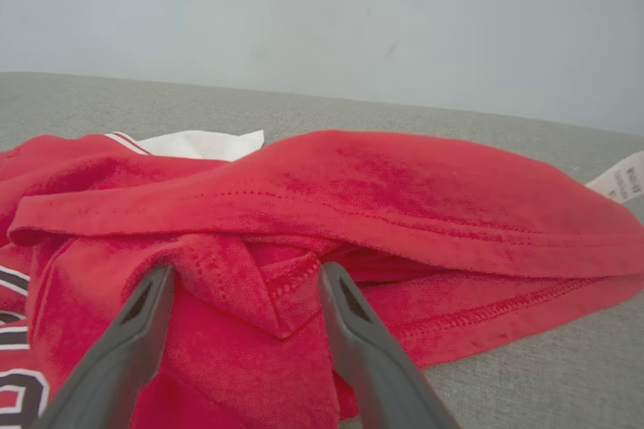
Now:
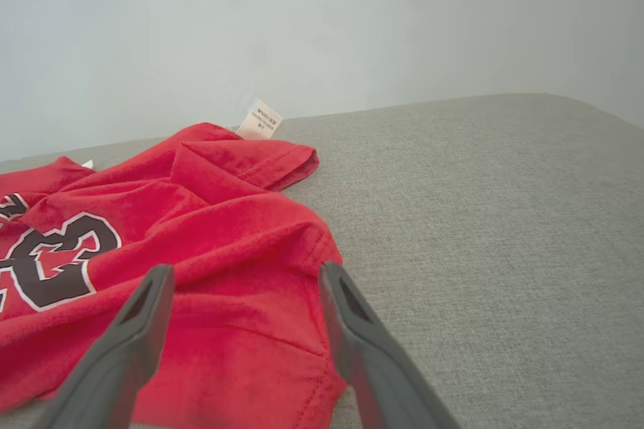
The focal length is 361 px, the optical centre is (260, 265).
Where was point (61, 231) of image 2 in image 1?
hidden
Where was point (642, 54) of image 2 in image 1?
out of view
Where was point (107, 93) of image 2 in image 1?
[276, 12]
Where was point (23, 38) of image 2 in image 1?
out of view
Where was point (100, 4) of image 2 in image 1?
out of view
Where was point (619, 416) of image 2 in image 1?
out of view
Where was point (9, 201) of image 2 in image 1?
hidden
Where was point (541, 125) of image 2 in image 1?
out of view
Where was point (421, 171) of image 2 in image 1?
out of view
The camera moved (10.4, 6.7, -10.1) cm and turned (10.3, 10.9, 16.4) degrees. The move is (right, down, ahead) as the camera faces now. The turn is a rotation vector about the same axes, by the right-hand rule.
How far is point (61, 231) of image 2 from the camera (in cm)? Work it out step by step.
Same point in image 1: hidden, so can't triangulate
Estimated depth ≈ 24.9 cm
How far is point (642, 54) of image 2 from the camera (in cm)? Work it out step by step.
Same point in image 1: out of view, so can't triangulate
Estimated depth ≈ 48.9 cm
